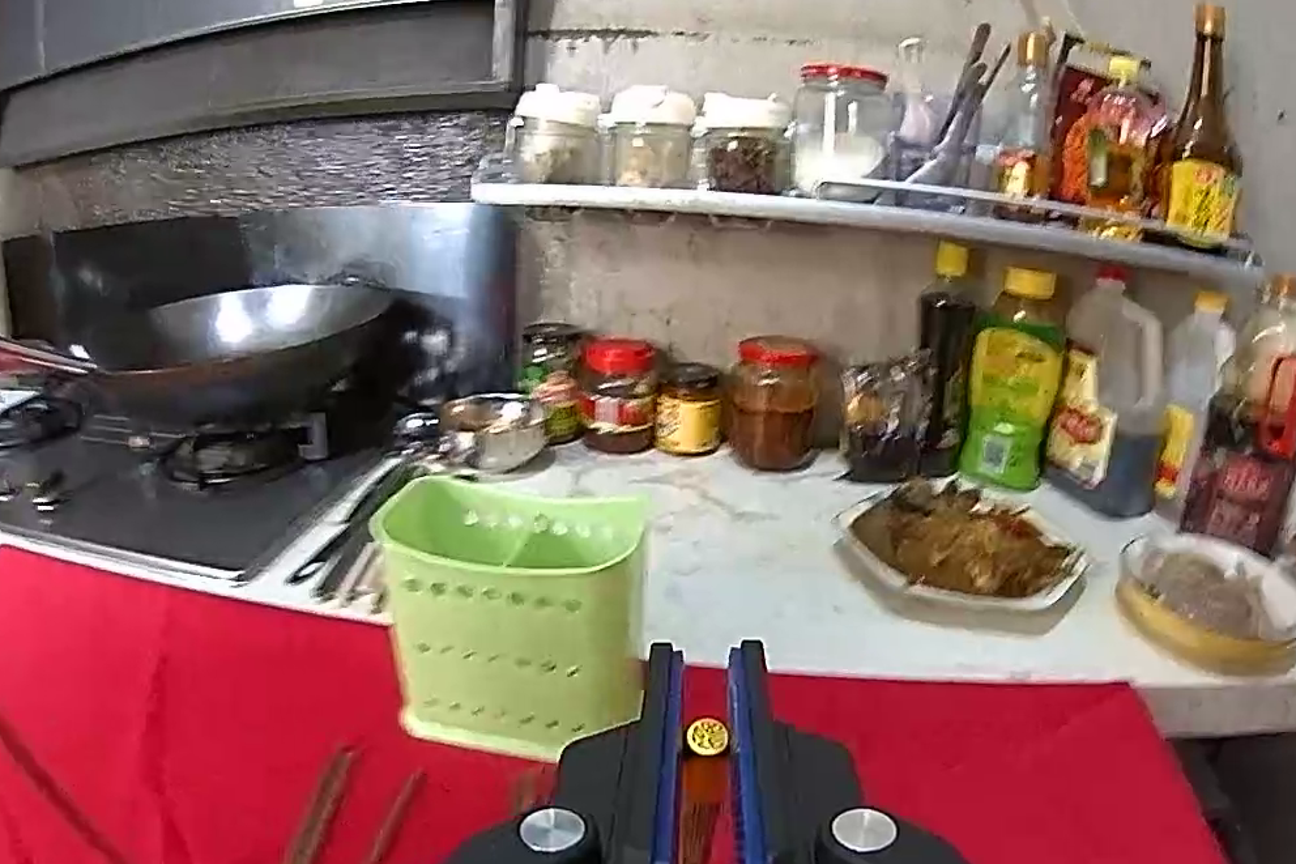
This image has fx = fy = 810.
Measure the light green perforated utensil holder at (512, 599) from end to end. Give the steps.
True span ~ 15.7 cm
Edge pixels: (501, 752), (511, 489)
Span in the image = sqrt((511 - 501)**2 + (752 - 489)**2) = 263 px
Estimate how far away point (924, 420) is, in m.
0.849
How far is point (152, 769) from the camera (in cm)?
37.8
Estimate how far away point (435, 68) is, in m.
0.769
